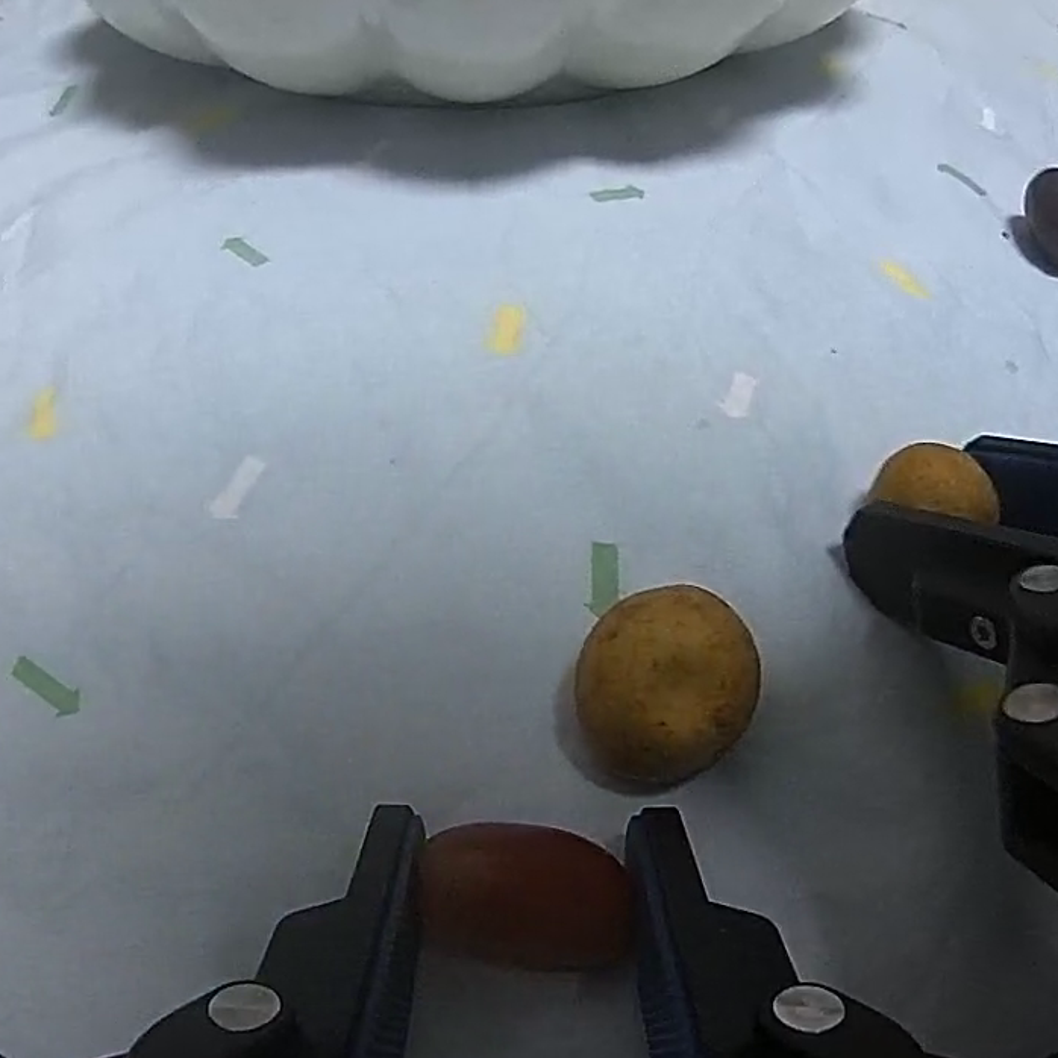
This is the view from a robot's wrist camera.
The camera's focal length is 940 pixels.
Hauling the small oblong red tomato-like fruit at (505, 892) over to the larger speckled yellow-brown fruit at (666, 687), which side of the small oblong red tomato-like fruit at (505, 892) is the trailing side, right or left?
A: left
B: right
A
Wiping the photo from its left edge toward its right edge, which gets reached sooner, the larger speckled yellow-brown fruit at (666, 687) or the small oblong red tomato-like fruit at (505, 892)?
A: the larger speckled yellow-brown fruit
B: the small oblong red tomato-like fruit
B
